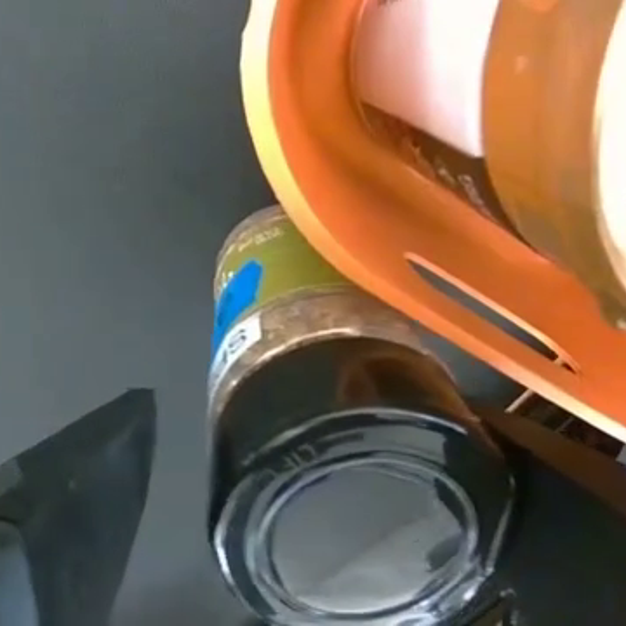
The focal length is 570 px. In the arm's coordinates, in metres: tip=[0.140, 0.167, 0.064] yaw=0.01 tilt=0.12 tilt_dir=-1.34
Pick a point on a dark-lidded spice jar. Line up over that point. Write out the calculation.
Dark-lidded spice jar: at (348, 470)
Going straight down, the gripper lands at: (309, 412)
Error right in the image ≈ 0.001 m
Error up in the image ≈ 0.012 m, after correcting for the viewing angle (in raw pixels, the point is below the landing spot)
Image right, in the arm's axes = (cos(yaw), sin(yaw)) = (cos(0.01), sin(0.01)) = (1.000, 0.010)
Image up, in the arm's axes = (-sin(yaw), cos(yaw)) = (-0.010, 1.000)
Move = error right × image right + error up × image up = 0.001 × (1.000, 0.010) + 0.012 × (-0.010, 1.000) = (0.001, 0.012) m
Target = tip + move = (0.140, 0.167) + (0.001, 0.012) = (0.141, 0.179) m
Length of the move = √(0.001² + 0.012²) = 0.012 m
Lined up to begin with (within 0.02 m)? 0.012 < 0.02, so yes
